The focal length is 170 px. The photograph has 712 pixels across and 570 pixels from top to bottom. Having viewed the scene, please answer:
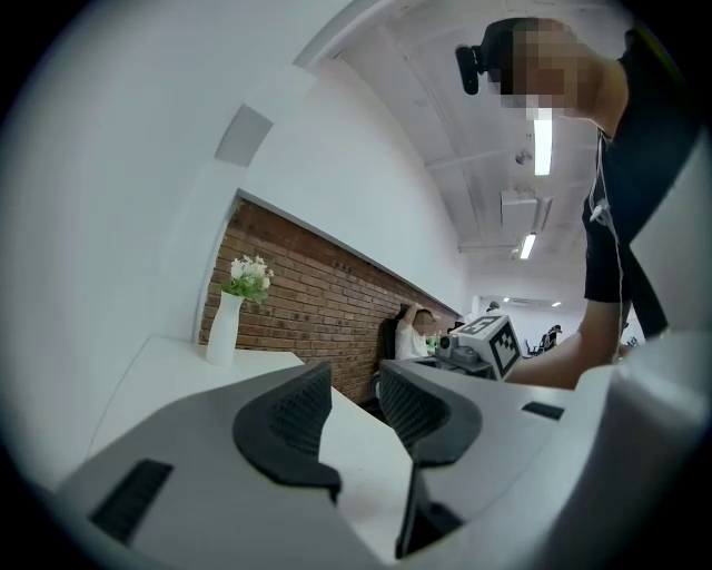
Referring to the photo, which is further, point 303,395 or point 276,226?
point 276,226

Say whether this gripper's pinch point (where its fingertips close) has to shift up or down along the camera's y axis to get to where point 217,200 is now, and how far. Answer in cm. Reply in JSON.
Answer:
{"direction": "up", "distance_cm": 35.2}

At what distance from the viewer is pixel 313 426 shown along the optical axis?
0.245ft

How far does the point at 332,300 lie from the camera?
112.1cm

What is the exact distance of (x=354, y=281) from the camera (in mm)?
1260

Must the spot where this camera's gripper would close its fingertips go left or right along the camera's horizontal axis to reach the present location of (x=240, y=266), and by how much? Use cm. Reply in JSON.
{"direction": "left", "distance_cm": 36.9}

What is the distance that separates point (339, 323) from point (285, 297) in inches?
17.95

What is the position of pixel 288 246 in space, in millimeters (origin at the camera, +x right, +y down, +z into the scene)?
(-368, -200, 873)

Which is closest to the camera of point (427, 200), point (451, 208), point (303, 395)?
point (303, 395)

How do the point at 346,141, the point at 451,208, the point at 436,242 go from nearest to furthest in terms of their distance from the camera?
1. the point at 346,141
2. the point at 436,242
3. the point at 451,208

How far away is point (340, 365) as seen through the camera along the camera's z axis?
1223 millimetres

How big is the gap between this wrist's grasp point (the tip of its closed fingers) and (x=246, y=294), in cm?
50.3

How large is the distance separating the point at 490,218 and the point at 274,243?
11.827 ft

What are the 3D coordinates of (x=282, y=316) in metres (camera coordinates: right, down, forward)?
(-0.408, 0.186, 0.874)

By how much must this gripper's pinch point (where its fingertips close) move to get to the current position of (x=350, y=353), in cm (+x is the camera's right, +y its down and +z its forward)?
(-4.8, 51.3, 118.2)

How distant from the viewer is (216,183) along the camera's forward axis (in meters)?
0.453

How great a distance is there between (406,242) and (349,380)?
1.348 meters

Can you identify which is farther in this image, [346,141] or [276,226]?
[346,141]

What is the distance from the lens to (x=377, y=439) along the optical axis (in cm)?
30.3

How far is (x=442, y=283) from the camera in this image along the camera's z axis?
8.056ft

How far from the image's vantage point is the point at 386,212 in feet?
4.210

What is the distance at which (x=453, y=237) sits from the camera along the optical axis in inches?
113.40

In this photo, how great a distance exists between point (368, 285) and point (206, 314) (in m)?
1.112

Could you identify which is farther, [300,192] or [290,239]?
[290,239]

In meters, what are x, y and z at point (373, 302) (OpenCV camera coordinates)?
(0.150, 0.167, 1.451)

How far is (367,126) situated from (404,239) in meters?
1.027

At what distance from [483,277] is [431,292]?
3137 millimetres
